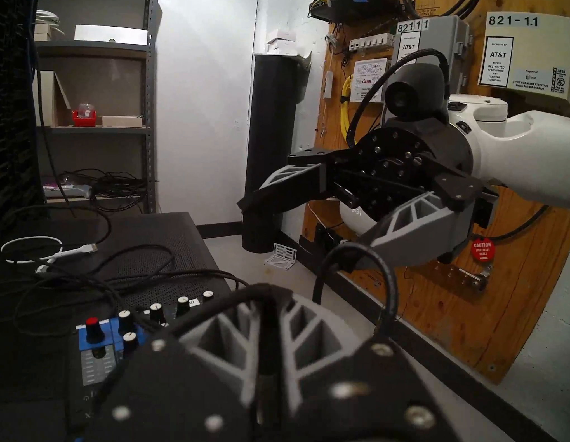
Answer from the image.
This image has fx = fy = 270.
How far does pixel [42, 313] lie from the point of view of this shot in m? 0.24
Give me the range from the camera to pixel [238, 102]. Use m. 1.72
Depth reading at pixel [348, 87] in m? 1.23
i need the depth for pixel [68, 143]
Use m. 1.29
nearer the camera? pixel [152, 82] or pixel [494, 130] pixel [494, 130]
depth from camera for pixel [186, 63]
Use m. 1.47
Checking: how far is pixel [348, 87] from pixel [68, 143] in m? 1.49
